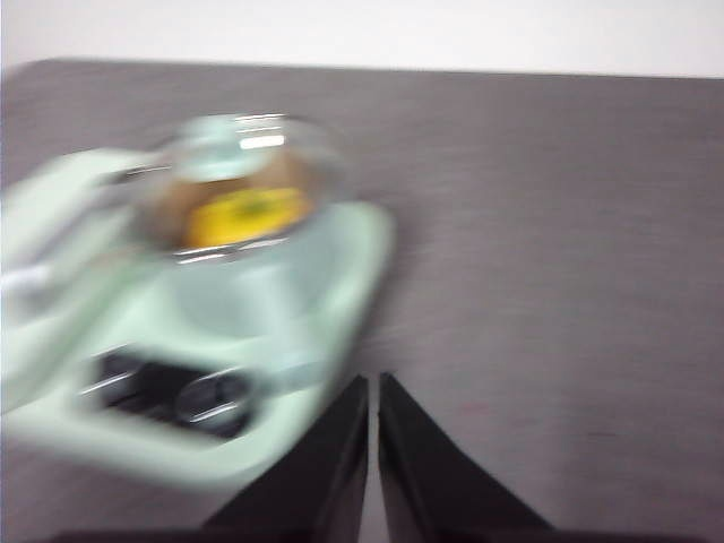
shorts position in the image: not in this picture
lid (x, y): <231, 170>
